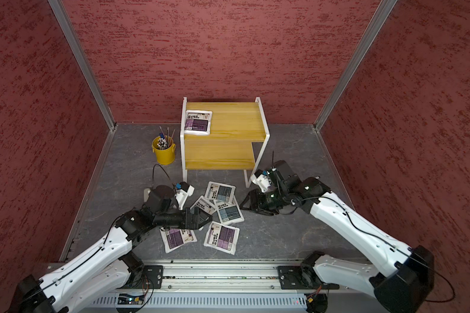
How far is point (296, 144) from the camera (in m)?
1.150
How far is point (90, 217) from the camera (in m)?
0.900
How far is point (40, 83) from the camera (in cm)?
73.5
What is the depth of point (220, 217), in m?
0.887
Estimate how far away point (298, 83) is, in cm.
106.1
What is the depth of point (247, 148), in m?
0.922
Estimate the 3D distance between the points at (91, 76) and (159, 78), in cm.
31.1
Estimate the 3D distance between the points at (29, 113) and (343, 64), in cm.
125.4
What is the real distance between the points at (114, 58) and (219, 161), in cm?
65.5
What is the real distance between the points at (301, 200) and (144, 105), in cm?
92.4
